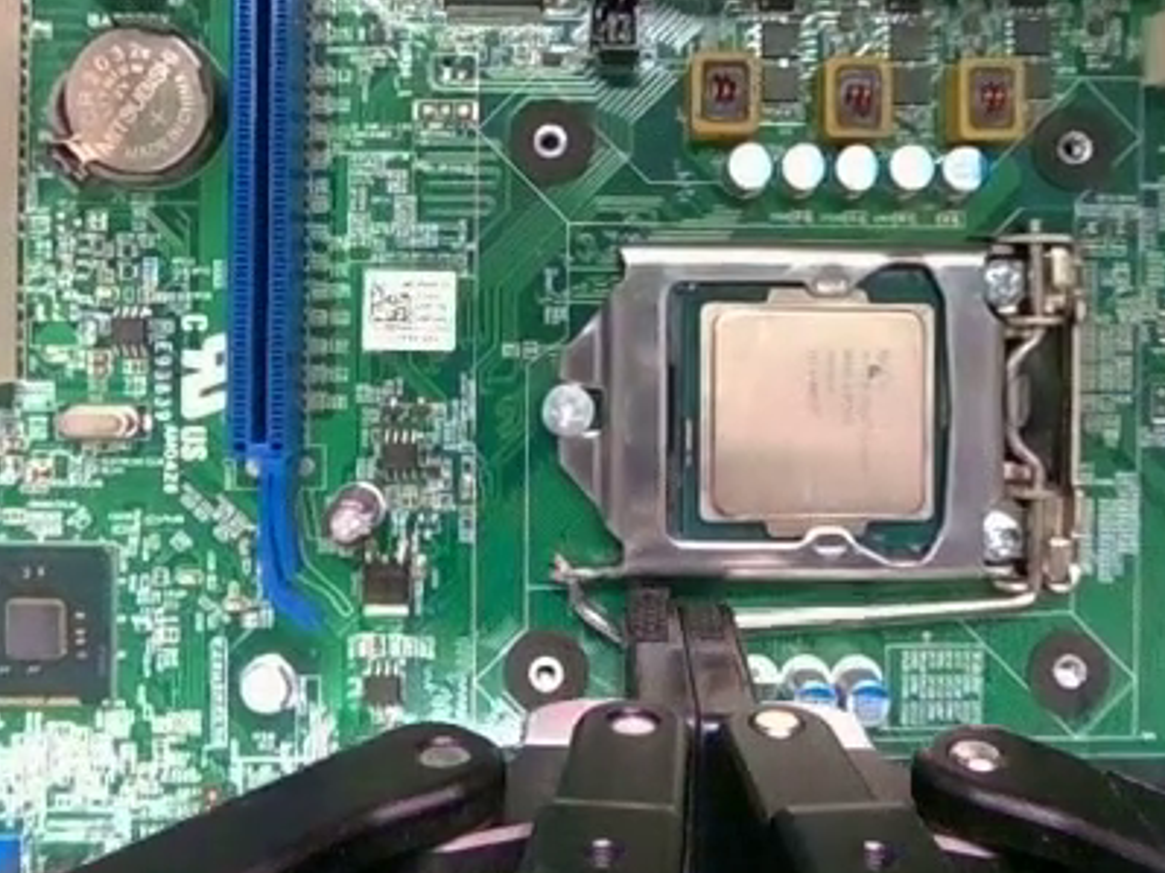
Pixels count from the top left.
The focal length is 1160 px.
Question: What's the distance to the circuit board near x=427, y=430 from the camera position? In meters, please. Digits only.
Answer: 0.16

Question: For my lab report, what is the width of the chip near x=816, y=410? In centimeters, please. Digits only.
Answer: 3

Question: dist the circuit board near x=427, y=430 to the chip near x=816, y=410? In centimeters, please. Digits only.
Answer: 5

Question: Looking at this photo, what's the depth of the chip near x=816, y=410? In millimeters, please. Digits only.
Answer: 160

